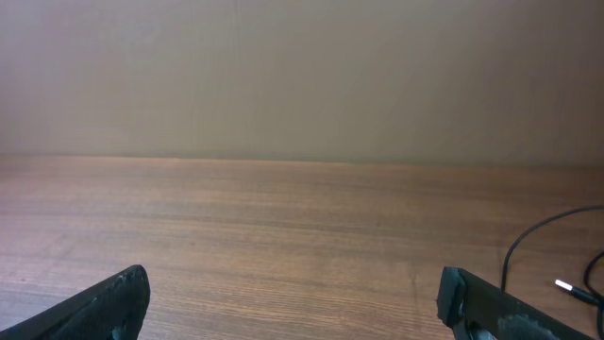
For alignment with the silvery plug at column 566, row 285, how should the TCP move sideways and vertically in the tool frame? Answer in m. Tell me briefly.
Roughly 0.278 m to the right and 0.171 m down.
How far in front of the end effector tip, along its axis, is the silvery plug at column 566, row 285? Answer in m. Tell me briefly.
Approx. 0.168 m.
